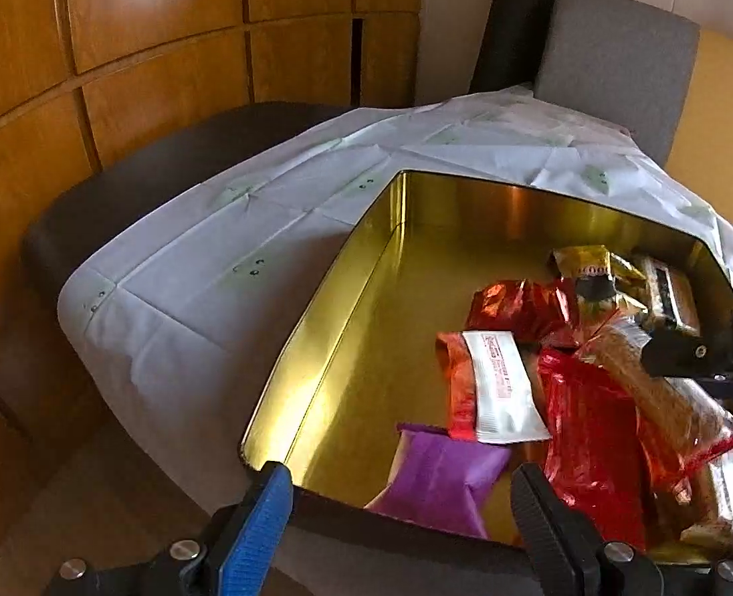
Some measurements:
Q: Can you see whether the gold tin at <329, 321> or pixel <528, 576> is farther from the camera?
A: The gold tin at <329, 321>.
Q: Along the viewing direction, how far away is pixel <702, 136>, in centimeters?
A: 68 cm.
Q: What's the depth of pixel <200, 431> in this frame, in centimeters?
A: About 21 cm.
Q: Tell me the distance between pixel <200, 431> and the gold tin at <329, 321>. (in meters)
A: Around 0.10 m.
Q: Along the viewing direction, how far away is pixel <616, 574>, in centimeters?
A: About 5 cm from the camera.
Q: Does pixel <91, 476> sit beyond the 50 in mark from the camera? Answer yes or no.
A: no
